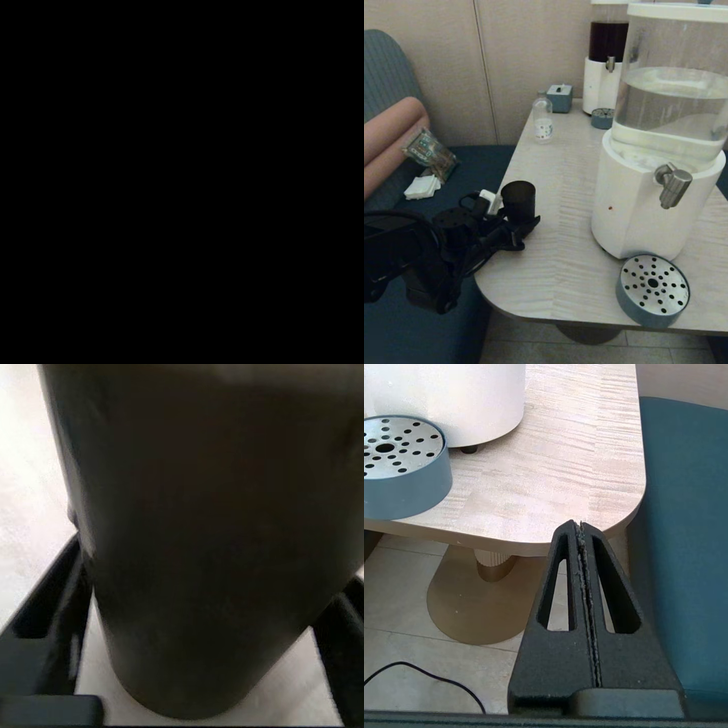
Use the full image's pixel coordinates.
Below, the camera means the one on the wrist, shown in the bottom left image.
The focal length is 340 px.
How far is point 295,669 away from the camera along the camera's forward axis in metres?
0.142

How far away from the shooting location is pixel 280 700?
132 millimetres

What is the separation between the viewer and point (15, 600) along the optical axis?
153 millimetres

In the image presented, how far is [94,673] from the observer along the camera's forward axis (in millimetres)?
132

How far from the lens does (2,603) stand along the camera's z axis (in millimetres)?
151

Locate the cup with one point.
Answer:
(221, 541)

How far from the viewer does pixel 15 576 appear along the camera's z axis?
6.43 inches

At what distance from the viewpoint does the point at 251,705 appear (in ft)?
0.424

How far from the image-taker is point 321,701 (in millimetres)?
133
